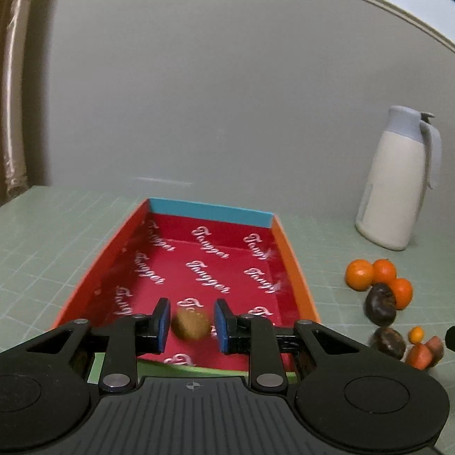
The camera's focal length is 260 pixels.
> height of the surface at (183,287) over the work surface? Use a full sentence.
Measured up from the work surface, the surface at (183,287) is at 0.0in.
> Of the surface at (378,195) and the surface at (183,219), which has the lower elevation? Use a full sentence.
The one that's lower is the surface at (183,219).
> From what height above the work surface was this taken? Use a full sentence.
The camera is 6.7in above the work surface.
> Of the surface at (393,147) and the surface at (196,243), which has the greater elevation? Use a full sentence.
The one that's higher is the surface at (393,147).
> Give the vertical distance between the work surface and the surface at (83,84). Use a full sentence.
The surface at (83,84) is 9.0in above the work surface.
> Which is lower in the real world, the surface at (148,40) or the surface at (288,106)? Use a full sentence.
The one that's lower is the surface at (288,106).
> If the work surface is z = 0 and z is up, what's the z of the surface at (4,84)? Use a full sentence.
The surface at (4,84) is 10.1in above the work surface.
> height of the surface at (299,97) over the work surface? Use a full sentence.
Relative to the work surface, the height of the surface at (299,97) is 9.1in.
